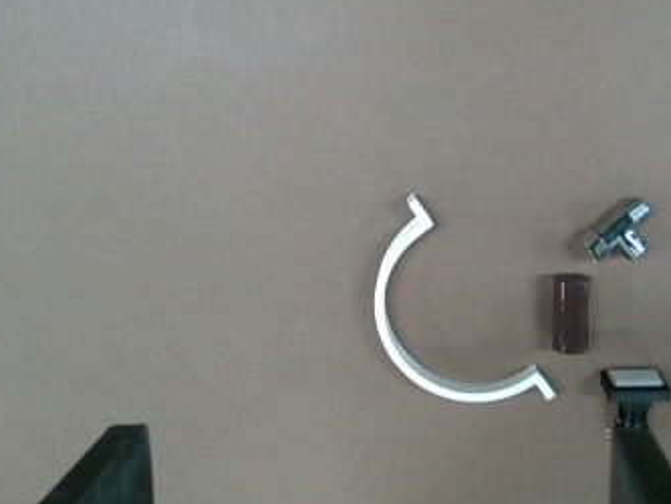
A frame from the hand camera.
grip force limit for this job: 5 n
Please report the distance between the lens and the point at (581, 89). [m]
0.60
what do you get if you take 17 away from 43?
26
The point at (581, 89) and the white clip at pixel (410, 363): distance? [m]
0.26
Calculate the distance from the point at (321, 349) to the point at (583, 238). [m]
0.24
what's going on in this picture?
a white curved bracket, a shiny metal fitting, a dark brown cylinder and a black piece with a grey top sit on a plain brownish surface, with dark gripper tips at the bottom edge.
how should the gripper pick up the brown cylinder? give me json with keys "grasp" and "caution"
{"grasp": "close the fingers across its narrow width, near the middle", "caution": "it looks smooth and has other items close by, so grip firmly and avoid bumping them"}
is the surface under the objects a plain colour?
yes, plain brownish
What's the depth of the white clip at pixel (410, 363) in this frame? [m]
0.64
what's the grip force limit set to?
5 n
